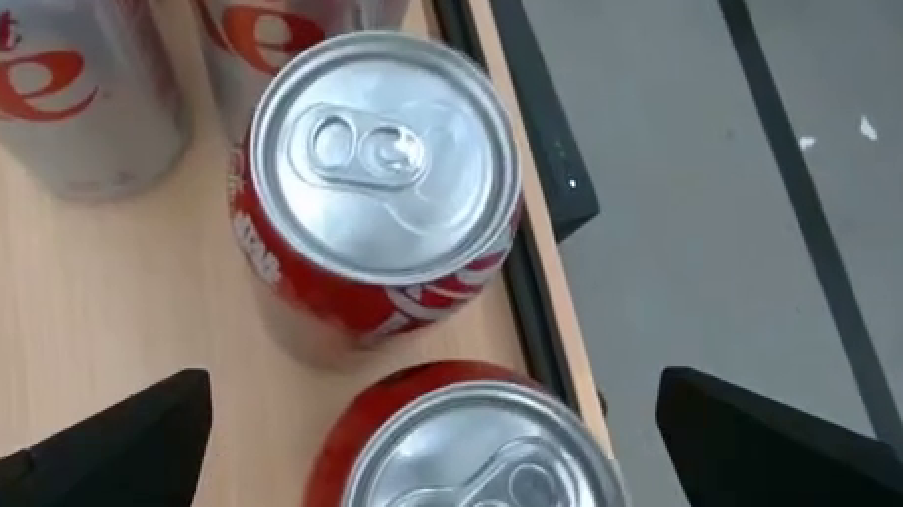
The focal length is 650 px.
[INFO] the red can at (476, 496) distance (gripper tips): 2 centimeters.
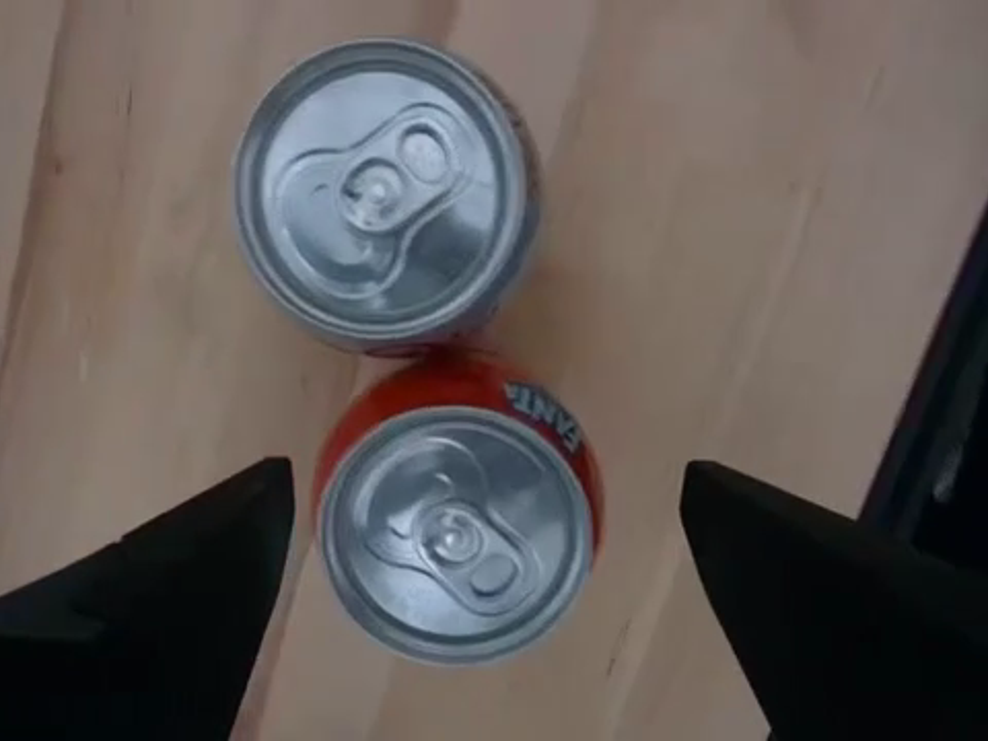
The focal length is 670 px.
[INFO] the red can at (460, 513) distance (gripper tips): 2 centimeters.
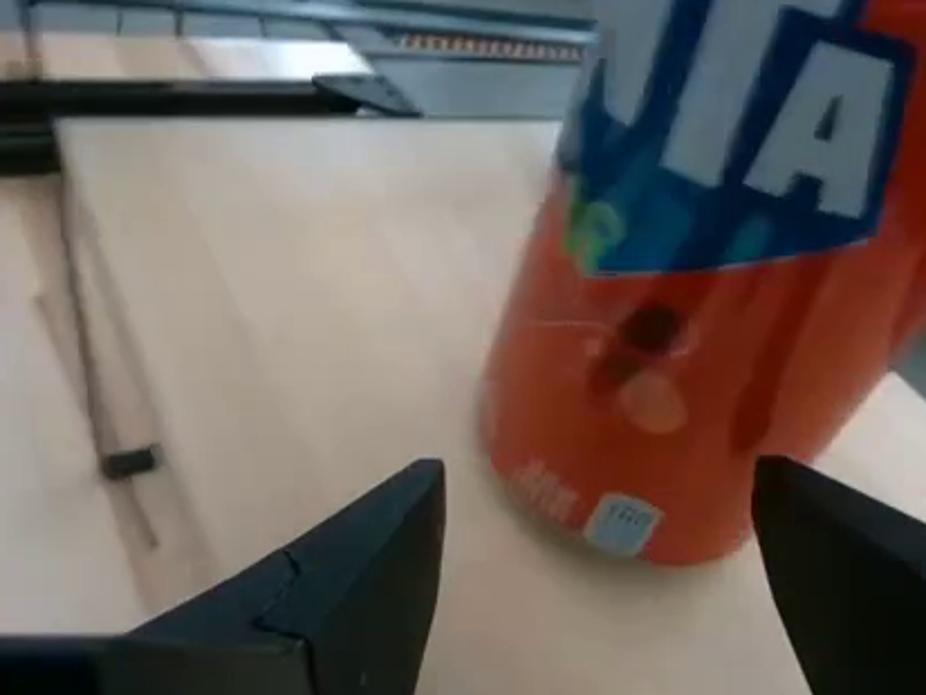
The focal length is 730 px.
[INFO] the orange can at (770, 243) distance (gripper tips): 4 centimeters.
